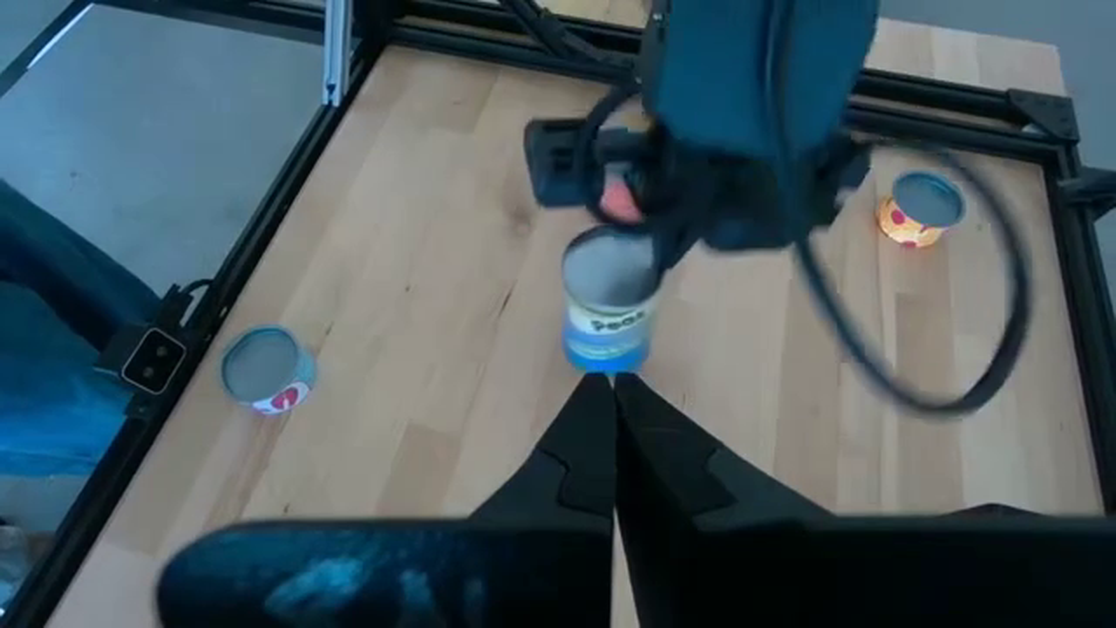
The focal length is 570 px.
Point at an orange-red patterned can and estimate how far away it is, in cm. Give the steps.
Location: (919, 210)
Edge pixels: (899, 241), (943, 179)
Size in the image = √((943 − 899)² + (241 − 179)²) = 76 px
Real size ≈ 7.2 cm
Depth = focal length × real size / size in the image = 570 × 7.2 / 76 = 54.0 cm
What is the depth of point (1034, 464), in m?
0.432
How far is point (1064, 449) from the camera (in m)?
0.437
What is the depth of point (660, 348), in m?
0.478
